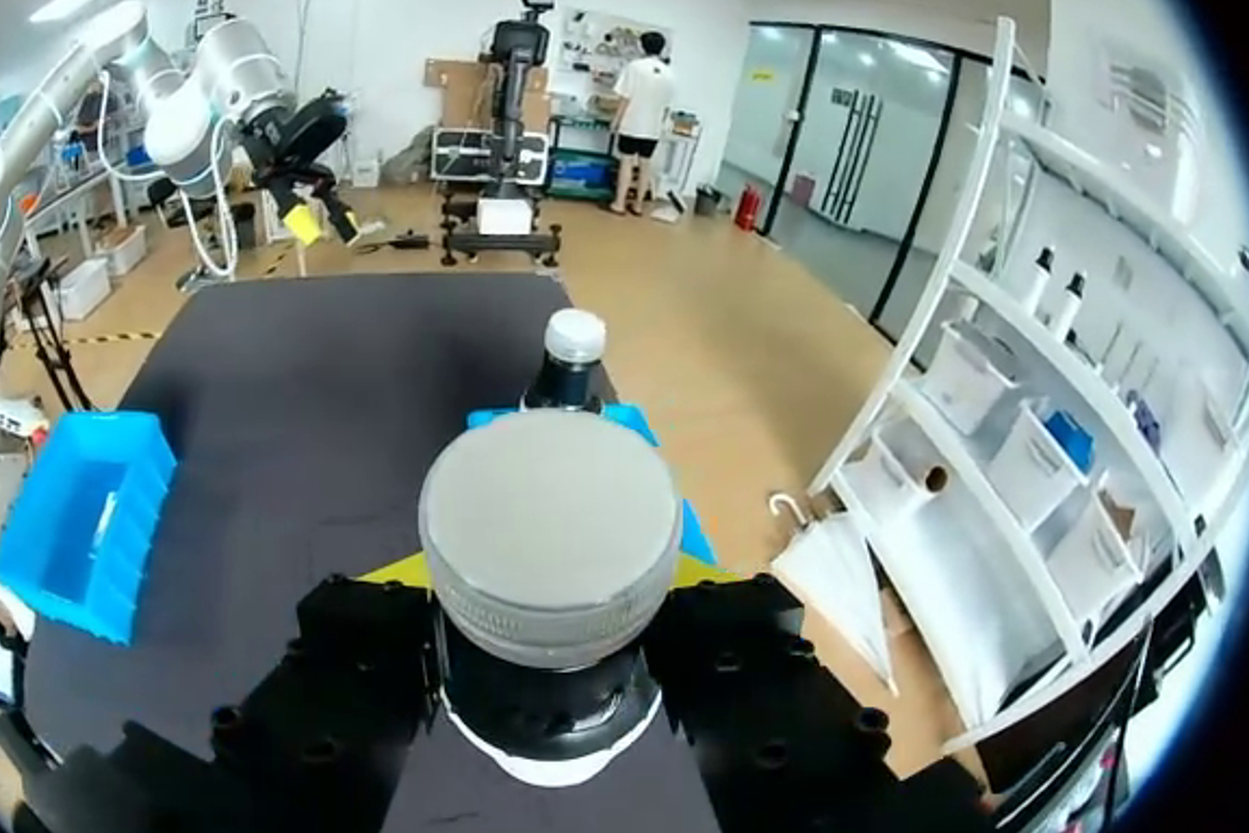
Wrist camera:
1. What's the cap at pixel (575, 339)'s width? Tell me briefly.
In reality, the cap at pixel (575, 339) is 4.0 cm wide.
